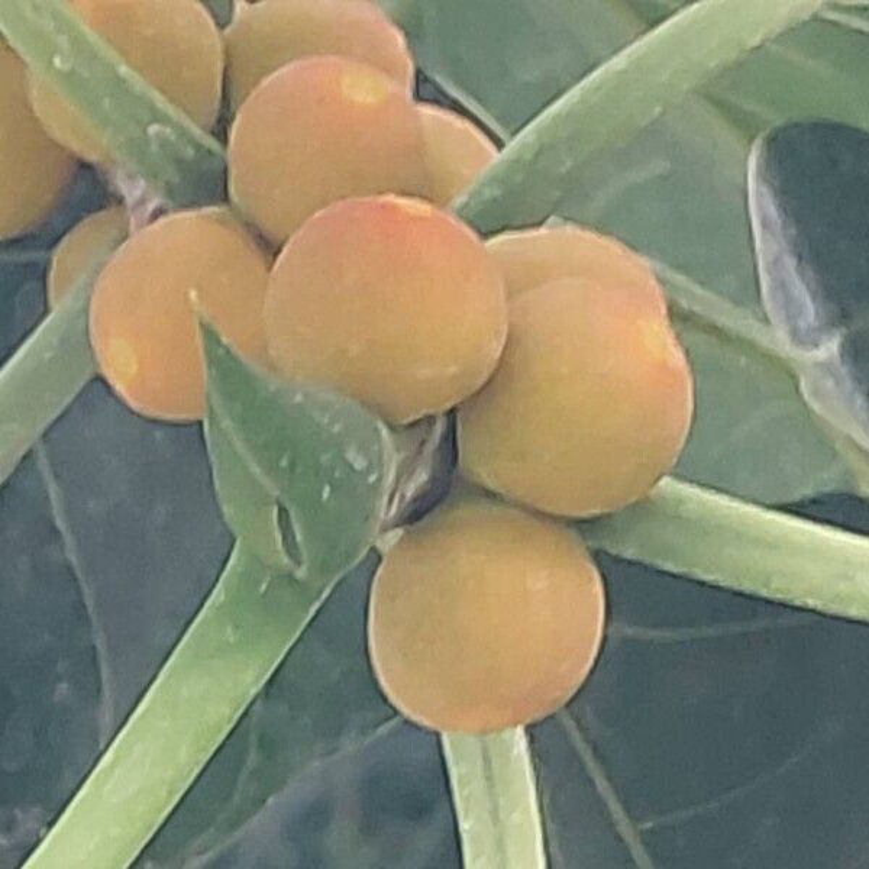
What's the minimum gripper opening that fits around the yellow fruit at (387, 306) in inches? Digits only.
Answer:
0.4
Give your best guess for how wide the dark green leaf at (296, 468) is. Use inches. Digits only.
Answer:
0.3
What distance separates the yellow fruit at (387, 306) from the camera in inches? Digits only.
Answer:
5.8
